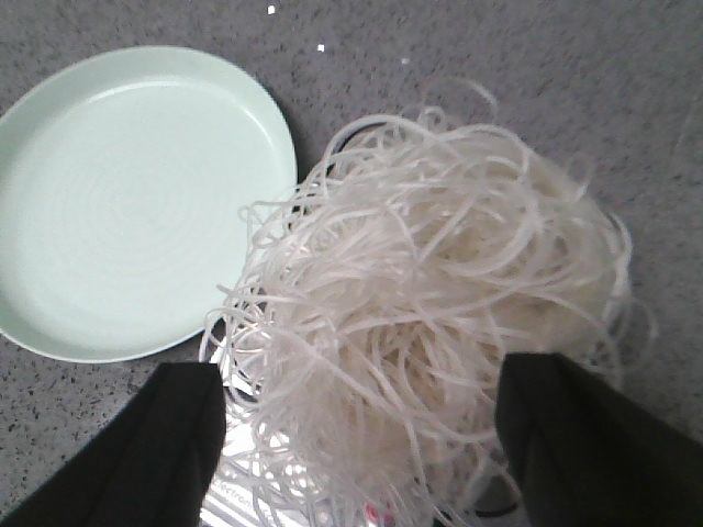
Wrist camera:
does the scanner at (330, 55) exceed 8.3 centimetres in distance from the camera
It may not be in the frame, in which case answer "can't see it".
can't see it
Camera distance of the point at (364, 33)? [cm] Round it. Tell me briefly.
Around 35 centimetres.
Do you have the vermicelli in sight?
yes
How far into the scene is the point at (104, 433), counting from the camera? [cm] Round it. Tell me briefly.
That's 8 centimetres.
